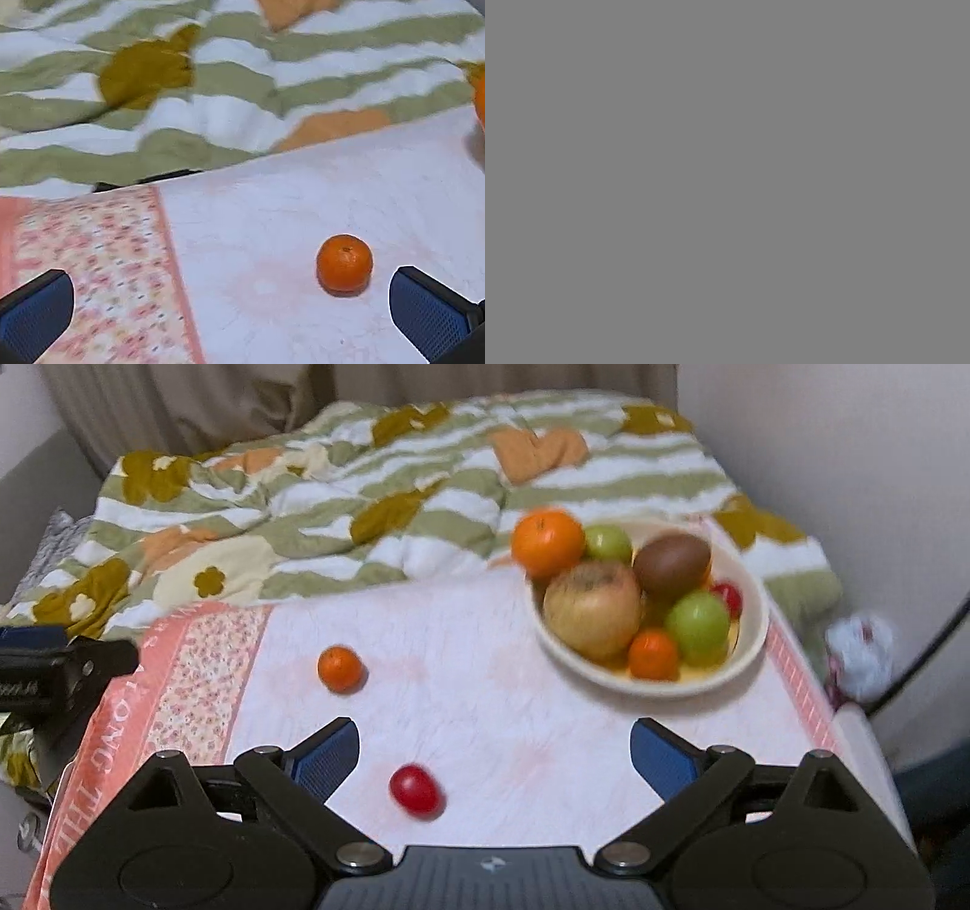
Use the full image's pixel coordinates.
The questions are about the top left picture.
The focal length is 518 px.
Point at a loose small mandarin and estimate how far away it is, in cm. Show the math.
Location: (343, 264)
Edges: (344, 233), (344, 297)
Apparent size = 297 − 233 = 64 px
True size ≈ 3.9 cm
Depth = focal length × true size ÷ apparent size = 518 × 3.9 ÷ 64 = 31.6 cm
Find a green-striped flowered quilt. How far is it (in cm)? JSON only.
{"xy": [68, 64], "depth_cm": 77.7}
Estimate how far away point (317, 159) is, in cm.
40.6
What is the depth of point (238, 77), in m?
0.711
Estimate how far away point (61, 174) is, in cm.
62.9
